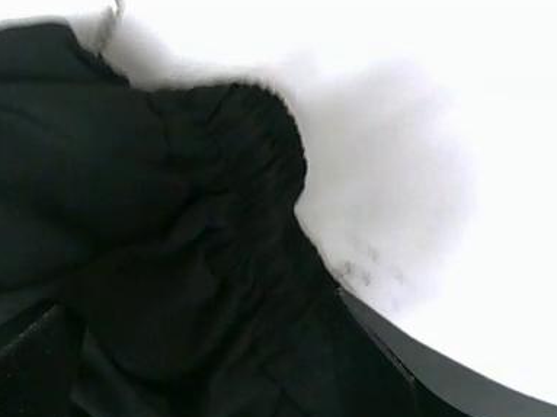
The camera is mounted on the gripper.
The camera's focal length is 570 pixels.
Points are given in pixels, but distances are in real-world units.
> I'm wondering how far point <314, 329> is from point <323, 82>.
approximately 94 mm
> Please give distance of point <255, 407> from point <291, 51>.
approximately 139 mm
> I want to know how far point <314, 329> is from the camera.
approximately 221 mm
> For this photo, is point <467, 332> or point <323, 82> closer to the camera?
point <323, 82>
